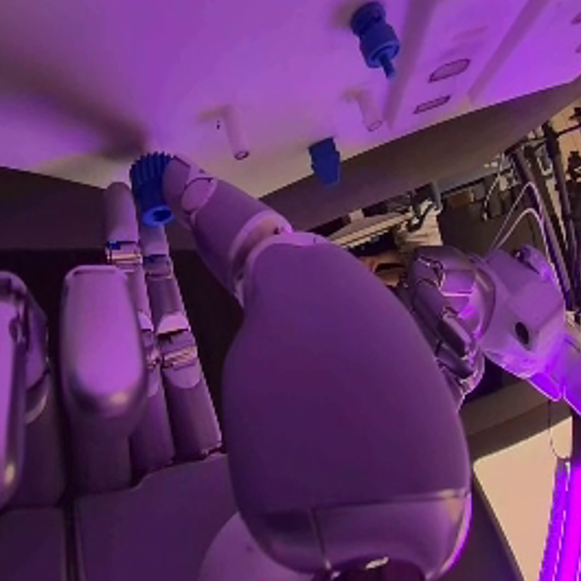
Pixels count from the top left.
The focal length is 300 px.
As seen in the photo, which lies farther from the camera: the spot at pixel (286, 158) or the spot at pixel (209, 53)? the spot at pixel (286, 158)
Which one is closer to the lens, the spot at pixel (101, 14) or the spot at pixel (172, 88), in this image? the spot at pixel (101, 14)
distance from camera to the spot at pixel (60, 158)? around 9.4cm
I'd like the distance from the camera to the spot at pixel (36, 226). around 14.8cm
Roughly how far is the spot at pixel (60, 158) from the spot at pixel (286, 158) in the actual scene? around 15.1cm
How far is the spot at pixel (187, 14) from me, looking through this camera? around 6.6cm
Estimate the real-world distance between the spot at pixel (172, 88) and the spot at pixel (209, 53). around 1.9cm
